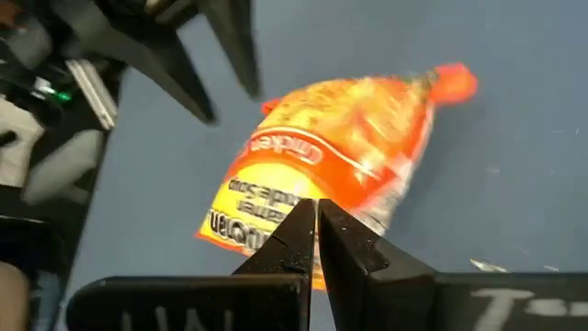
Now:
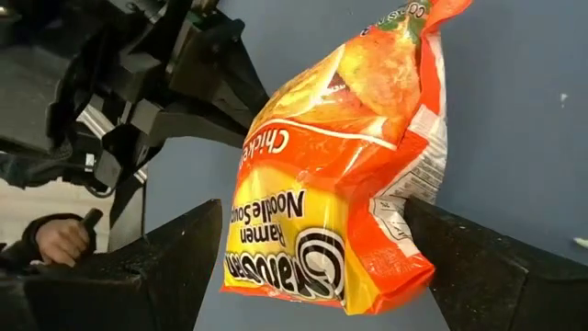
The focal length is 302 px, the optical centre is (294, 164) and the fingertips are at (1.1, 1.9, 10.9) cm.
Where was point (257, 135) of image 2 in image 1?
[285, 135]
